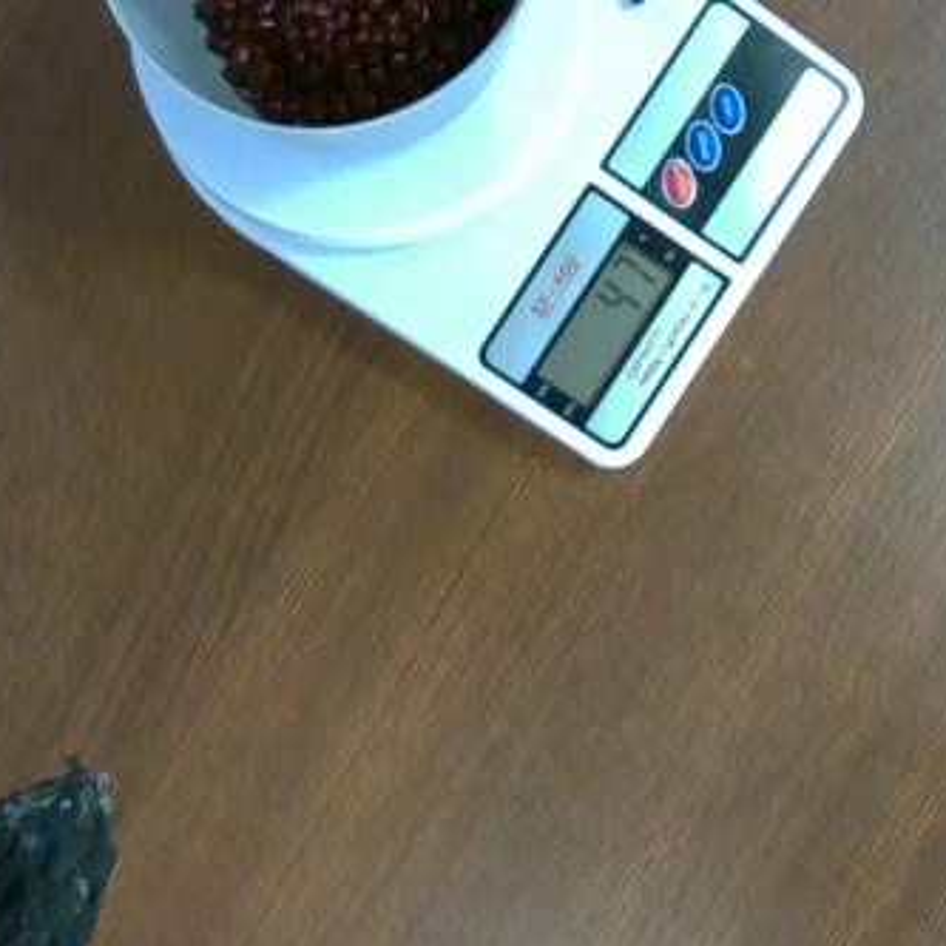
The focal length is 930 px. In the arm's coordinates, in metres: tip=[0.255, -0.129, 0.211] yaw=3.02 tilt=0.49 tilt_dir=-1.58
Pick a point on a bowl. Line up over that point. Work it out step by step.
Bowl: at (191, 72)
Spot straight below the gripper: (591, 630)
Gap right in the picture ≈ -0.107 m
Gap up in the picture ≈ 0.156 m
Picture right, in the arm's axes = (cos(yaw), sin(yaw)) = (cos(3.02), sin(3.02)) = (-0.993, 0.121)
Picture up, in the arm's axes = (-sin(yaw), cos(yaw)) = (-0.121, -0.993)
Move = gap right · picture right + gap up · picture up = -0.107 · (-0.993, 0.121) + 0.156 · (-0.121, -0.993) = (0.087, -0.168) m
Target = tip + move = (0.255, -0.129) + (0.087, -0.168) = (0.342, -0.297) m
Distance to move = √(0.087² + (-0.168)²) = 0.189 m
Already lined up (within 0.02 m)? 0.189 ≥ 0.02, so no
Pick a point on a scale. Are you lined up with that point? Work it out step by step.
Scale: at (549, 237)
Spot straight below the gripper: (591, 630)
Gap right in the picture ≈ -0.014 m
Gap up in the picture ≈ 0.127 m
Picture right, in the arm's axes = (cos(yaw), sin(yaw)) = (cos(3.02), sin(3.02)) = (-0.993, 0.121)
Picture up, in the arm's axes = (-sin(yaw), cos(yaw)) = (-0.121, -0.993)
Move = gap right · picture right + gap up · picture up = -0.014 · (-0.993, 0.121) + 0.127 · (-0.121, -0.993) = (-0.001, -0.128) m
Target = tip + move = (0.255, -0.129) + (-0.001, -0.128) = (0.254, -0.257) m
Distance to move = √((-0.001)² + (-0.128)²) = 0.128 m
Lined up (within 0.02 m)? 0.128 ≥ 0.02, so no
